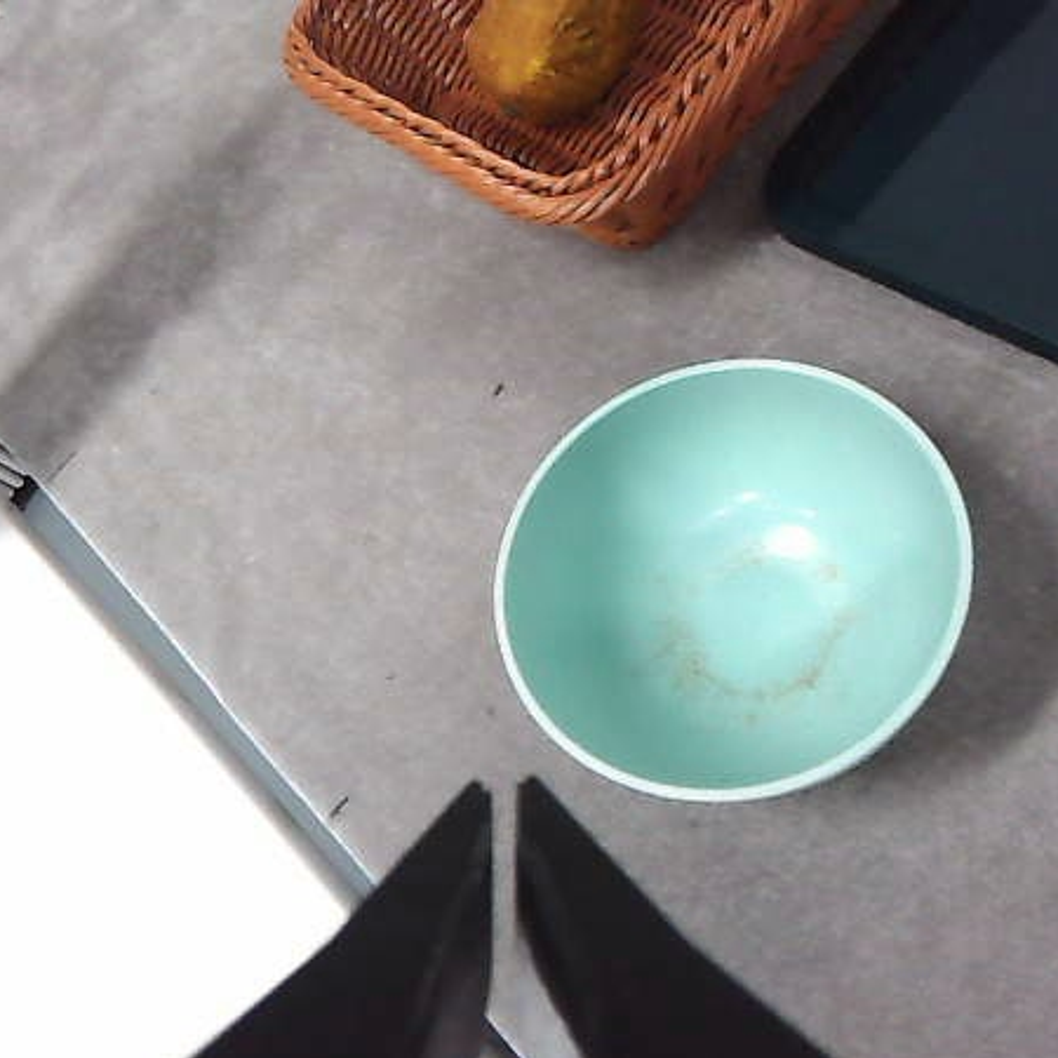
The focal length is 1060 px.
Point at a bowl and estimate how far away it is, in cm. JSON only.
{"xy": [732, 574], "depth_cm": 32.2}
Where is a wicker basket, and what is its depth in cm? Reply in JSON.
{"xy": [617, 175], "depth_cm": 32.4}
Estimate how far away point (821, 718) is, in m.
0.294
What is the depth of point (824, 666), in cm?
30.1
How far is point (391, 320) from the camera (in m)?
0.421
